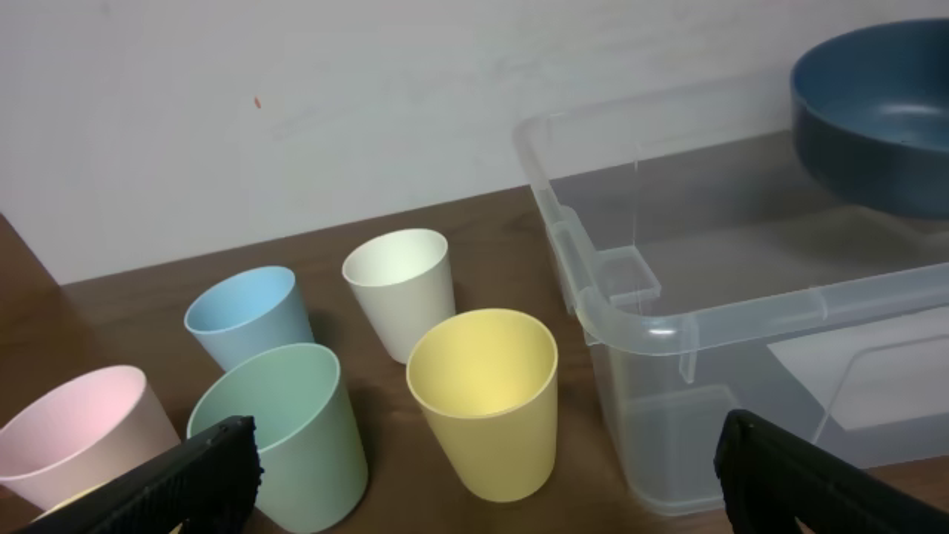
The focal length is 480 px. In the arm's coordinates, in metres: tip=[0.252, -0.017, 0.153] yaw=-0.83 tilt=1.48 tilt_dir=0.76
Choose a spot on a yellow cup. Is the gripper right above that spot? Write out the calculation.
Yellow cup: pixel (482, 361)
Where the gripper would land: below the image
Error right in the image ≈ -0.017 m
Error up in the image ≈ 0.148 m
Image right, in the arm's axes = (cos(yaw), sin(yaw)) = (cos(-0.83), sin(-0.83)) = (0.675, -0.738)
Image up, in the arm's axes = (-sin(yaw), cos(yaw)) = (0.738, 0.675)
Move = error right × image right + error up × image up = -0.017 × (0.675, -0.738) + 0.148 × (0.738, 0.675) = (0.098, 0.112) m
New position = tip + move = (0.252, -0.017) + (0.098, 0.112) = (0.350, 0.095) m
Distance to move = √(0.098² + 0.112²) = 0.149 m
Lined up (within 0.02 m)? 0.149 ≥ 0.02, so no
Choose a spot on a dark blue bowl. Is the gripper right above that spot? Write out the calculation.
Dark blue bowl: pixel (871, 79)
Where the gripper would land: below the image
Error right in the image ≈ 0.278 m
Error up in the image ≈ 0.297 m
Image right, in the arm's axes = (cos(yaw), sin(yaw)) = (cos(-0.83), sin(-0.83)) = (0.675, -0.738)
Image up, in the arm's axes = (-sin(yaw), cos(yaw)) = (0.738, 0.675)
Move = error right × image right + error up × image up = 0.278 × (0.675, -0.738) + 0.297 × (0.738, 0.675) = (0.407, -0.005) m
New position = tip + move = (0.252, -0.017) + (0.407, -0.005) = (0.659, -0.022) m
Distance to move = √(0.407² + (-0.005)²) = 0.407 m
Lined up (within 0.02 m)? 0.407 ≥ 0.02, so no
